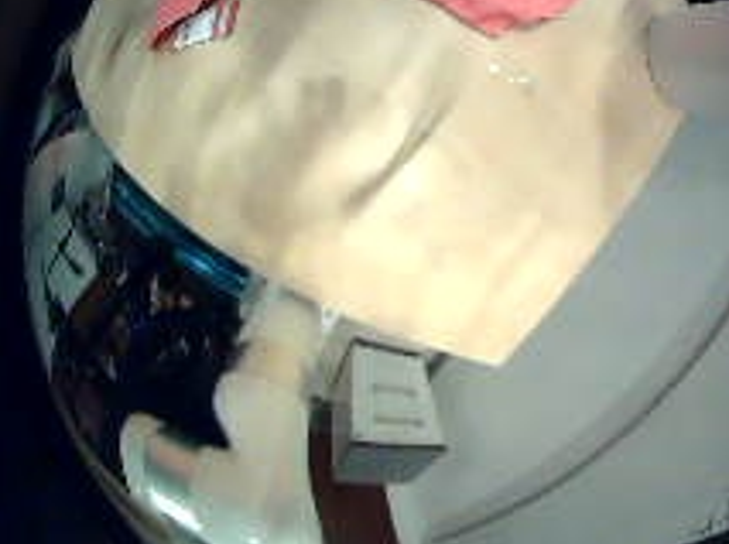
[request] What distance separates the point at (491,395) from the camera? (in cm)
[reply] 90.5 cm
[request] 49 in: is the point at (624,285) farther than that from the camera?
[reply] No
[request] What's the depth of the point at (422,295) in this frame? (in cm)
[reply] 33.6 cm
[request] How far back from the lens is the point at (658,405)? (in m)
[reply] 0.328 m
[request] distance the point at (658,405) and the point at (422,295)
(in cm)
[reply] 70.2 cm
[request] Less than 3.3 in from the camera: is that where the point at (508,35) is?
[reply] No
